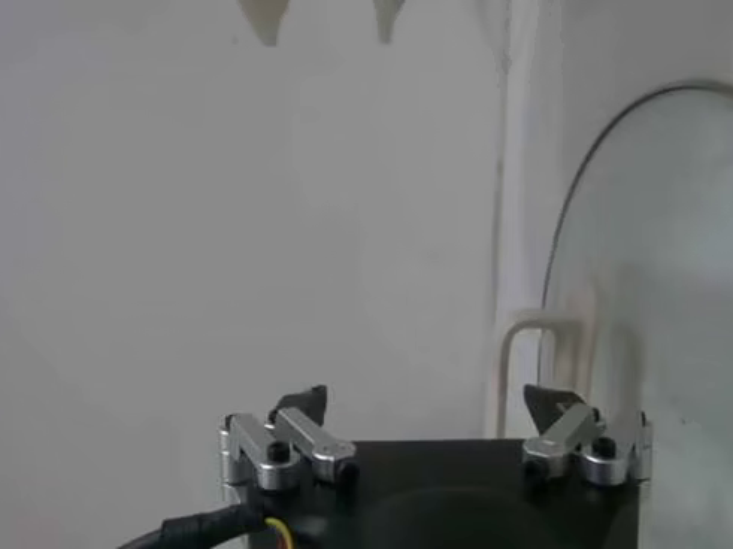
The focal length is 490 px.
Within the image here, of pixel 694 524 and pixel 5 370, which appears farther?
pixel 5 370

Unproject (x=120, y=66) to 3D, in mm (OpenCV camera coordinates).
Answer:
(-282, -239, 582)

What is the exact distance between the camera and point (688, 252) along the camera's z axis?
0.620ft

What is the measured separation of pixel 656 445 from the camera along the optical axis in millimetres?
210

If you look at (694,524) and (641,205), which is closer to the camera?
(694,524)

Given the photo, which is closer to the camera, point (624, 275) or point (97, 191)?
point (624, 275)

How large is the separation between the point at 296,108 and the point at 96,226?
0.914ft

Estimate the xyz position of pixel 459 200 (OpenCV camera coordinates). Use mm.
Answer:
(110, -87, 577)

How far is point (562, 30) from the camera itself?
0.36 metres

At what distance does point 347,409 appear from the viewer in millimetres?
613

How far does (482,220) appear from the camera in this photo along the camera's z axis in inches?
22.71

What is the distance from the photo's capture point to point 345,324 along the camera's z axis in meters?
0.60

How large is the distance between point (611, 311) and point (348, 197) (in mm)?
377

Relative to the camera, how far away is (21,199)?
606mm

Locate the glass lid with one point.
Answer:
[724,299]

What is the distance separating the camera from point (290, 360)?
2.005ft

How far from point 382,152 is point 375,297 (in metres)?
0.17

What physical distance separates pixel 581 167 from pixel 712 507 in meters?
0.21
